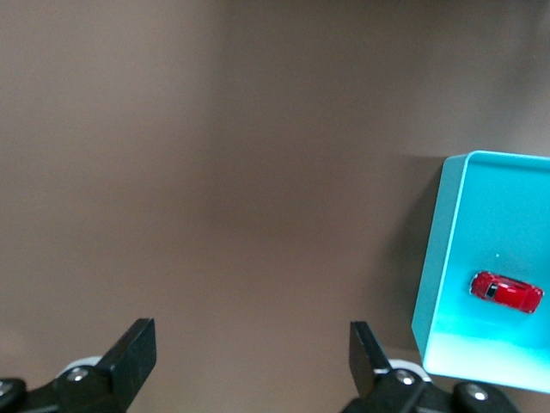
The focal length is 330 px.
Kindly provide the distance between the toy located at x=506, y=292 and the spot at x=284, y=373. roughly 39.4 centimeters
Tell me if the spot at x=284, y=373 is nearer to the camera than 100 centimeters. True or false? true
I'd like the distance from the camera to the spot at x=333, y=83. roughly 51.2 centimeters
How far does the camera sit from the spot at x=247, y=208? roughly 56.2 centimeters
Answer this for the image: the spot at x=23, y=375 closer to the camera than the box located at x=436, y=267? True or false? false
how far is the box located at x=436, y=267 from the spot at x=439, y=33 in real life roughly 34.0 centimeters
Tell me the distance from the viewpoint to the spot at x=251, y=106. roughly 53.2 centimeters
